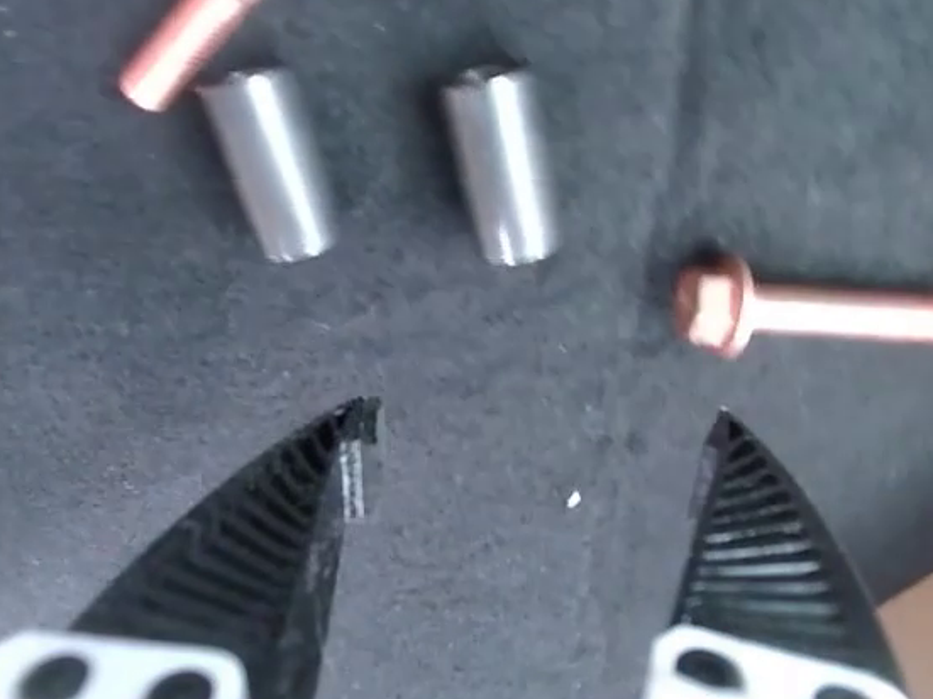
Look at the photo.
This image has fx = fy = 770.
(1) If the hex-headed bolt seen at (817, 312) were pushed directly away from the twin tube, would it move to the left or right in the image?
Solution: right
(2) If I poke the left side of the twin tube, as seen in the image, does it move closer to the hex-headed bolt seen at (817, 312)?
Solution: yes
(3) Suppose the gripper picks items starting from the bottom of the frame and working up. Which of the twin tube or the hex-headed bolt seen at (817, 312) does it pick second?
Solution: the twin tube
